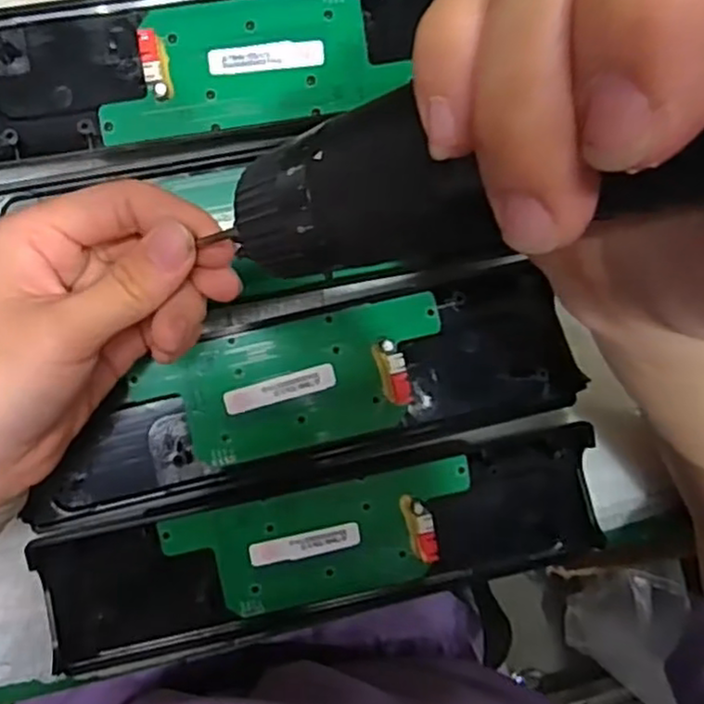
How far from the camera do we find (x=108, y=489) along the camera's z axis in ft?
0.961

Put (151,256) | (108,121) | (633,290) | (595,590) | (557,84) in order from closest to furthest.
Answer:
(557,84) < (633,290) < (151,256) < (108,121) < (595,590)

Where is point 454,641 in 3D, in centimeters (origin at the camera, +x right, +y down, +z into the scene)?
(6.0, 17.6, 44.2)

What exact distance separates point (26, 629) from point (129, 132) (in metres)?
0.221

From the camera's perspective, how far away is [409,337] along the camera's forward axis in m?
0.314

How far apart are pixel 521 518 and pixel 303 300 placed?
143mm

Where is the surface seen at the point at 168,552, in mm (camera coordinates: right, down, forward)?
(-80, 87, 294)

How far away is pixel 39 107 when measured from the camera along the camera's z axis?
280 mm

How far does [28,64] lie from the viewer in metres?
0.277

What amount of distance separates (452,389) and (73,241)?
180 mm

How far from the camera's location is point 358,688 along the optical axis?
0.998 ft

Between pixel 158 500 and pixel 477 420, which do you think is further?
pixel 477 420

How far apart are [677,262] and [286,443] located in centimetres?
20.2

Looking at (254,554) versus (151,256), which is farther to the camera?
(254,554)

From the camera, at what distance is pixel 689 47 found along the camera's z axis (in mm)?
88

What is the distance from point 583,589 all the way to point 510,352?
0.918m

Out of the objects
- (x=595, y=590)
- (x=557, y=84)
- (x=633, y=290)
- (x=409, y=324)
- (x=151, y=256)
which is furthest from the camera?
(x=595, y=590)

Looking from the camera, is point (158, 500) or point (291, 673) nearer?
point (158, 500)

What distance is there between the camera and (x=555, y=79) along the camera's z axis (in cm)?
10.0

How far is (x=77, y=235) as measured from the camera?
8.70 inches

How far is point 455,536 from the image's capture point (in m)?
0.341

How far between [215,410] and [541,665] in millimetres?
1097

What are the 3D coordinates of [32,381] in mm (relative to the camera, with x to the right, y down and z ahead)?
(-97, 9, 199)
